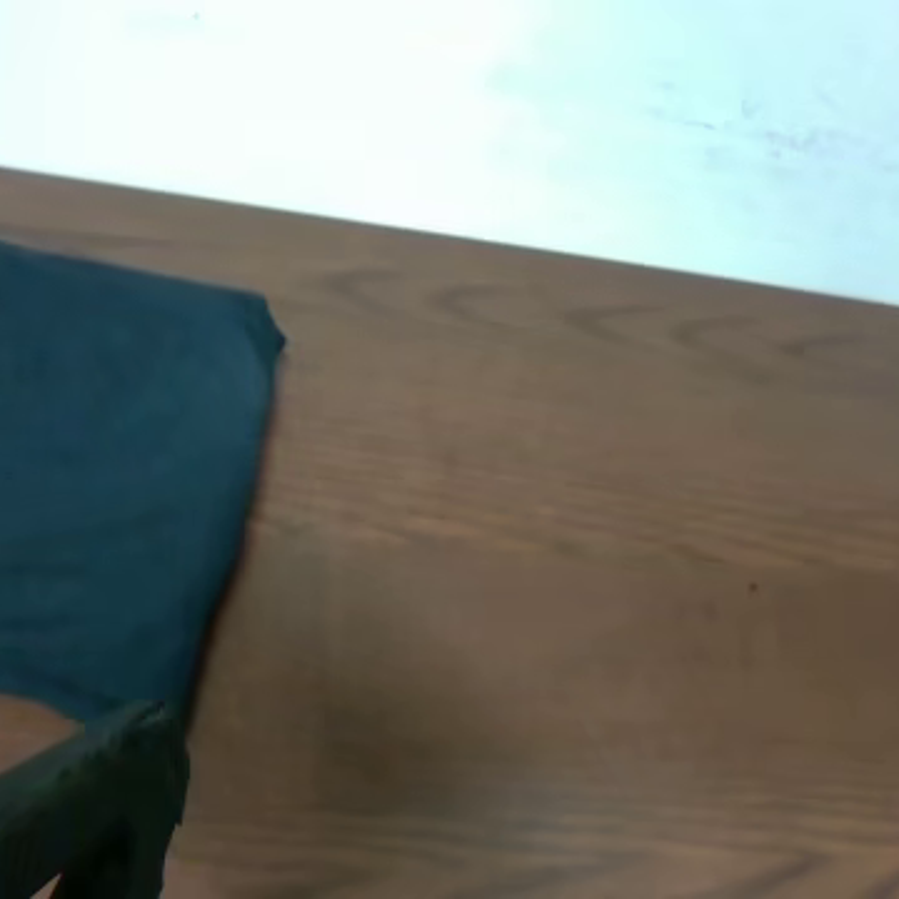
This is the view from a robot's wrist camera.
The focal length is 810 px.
Would the gripper have to move left or right to meet the navy garment seen at (18, 390)? Left
How far is the navy garment seen at (18, 390) in front of your fingers, counting only the direction they point? No need to be exact. Write numbers in words. Thirty centimetres
